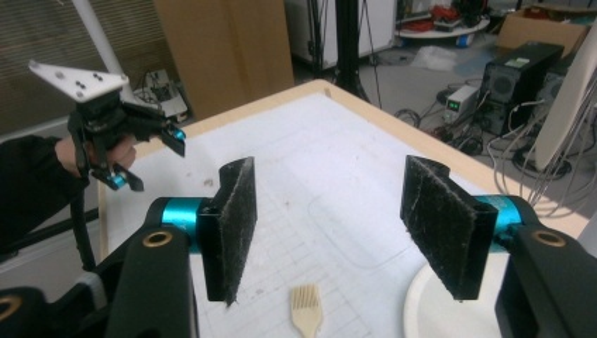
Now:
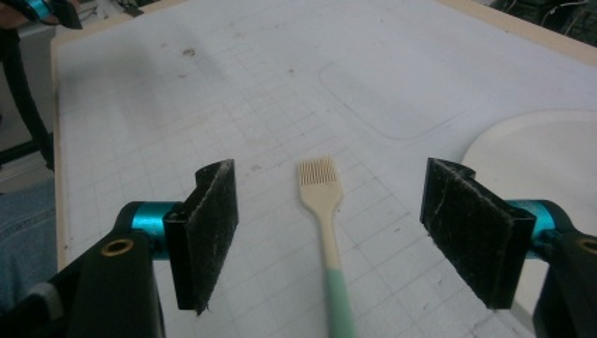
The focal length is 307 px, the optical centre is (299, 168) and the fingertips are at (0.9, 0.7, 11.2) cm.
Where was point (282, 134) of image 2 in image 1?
[279, 262]
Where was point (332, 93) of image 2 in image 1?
[318, 225]
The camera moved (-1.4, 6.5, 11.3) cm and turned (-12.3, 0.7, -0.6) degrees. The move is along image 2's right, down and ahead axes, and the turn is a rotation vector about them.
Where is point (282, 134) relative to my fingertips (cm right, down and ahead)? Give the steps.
Same point in image 1: (279, 262)
Lens distortion: small
With the camera's turn undone = (279, 262) rotated by (12.3, -0.7, 0.6) degrees = (275, 193)
Disparity in y = 193 - 134 = 59 px
Pixels from centre = 193 - 168 = 25 px
Depth = (focal length · move down - pixels from centre · move ahead) / disparity = (307 · 6.5 - 25 · 11.3) / 59 = (1995.5 - 282.5) / 59 = 1713 / 59 = 29.0 cm
Right of the camera = (x - centre x) · depth / focal length = (282 - 299) · 29.0 / 307 = -1.6 cm
Down from the camera = (y - centre y) · depth / focal length = (134 - 168) · 29.0 / 307 = -3.2 cm
From the fingertips = (right, down, depth) - fingertips = (-1.6, -3.2, 29.0) - (0.9, 0.7, 11.2) = (-2.5, -3.9, 17.8) cm
Between the fingers? no
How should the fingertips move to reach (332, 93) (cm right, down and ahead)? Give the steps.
Same point in image 1: (318, 225)
Lens distortion: small
With the camera's turn undone = (318, 225) rotated by (12.3, -0.7, 0.6) degrees = (314, 159)
Disparity in y = 159 - 93 = 66 px
Pixels from centre = 159 - 168 = -9 px
Depth = (focal length · move down - pixels from centre · move ahead) / disparity = (307 · 6.5 - (-9) · 11.3) / 66 = (1995.5 - (-101.7)) / 66 = 2097.2 / 66 = 31.8 cm
Right of the camera = (x - centre x) · depth / focal length = (332 - 299) · 31.8 / 307 = 3.4 cm
Down from the camera = (y - centre y) · depth / focal length = (93 - 168) · 31.8 / 307 = -7.8 cm
From the fingertips = (right, down, depth) - fingertips = (3.4, -7.8, 31.8) - (0.9, 0.7, 11.2) = (2.5, -8.5, 20.6) cm
Between the fingers? no
